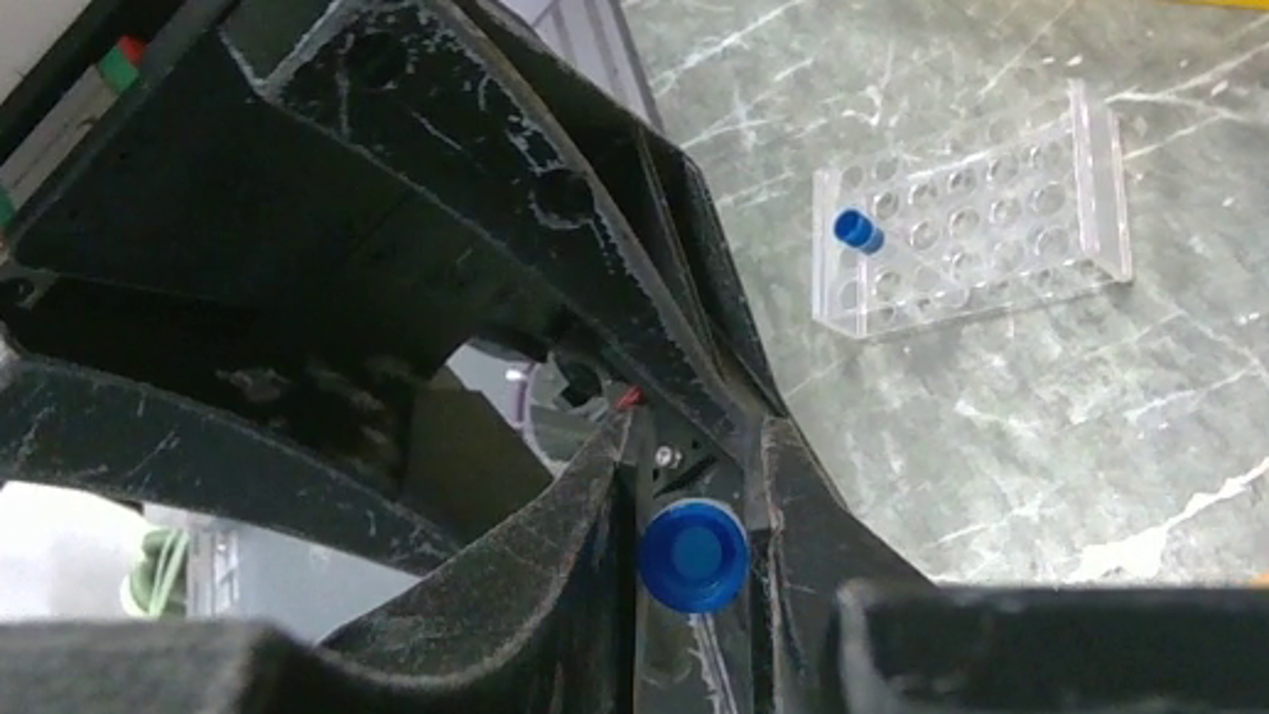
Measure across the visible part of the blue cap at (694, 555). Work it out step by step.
Real size ≈ 1.3 cm
Edge pixels: (694, 499), (694, 614)
Size in the image = 614 - 499 = 115 px
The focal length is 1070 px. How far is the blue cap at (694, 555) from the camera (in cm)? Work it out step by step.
Depth = focal length * real size / size in the image = 1070 * 1.3 / 115 = 12.1 cm
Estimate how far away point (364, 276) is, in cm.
17.1
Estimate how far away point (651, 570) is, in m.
0.117
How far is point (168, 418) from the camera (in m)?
0.139
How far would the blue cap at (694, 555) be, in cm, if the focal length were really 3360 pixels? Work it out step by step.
Depth = focal length * real size / size in the image = 3360 * 1.3 / 115 = 38.0 cm
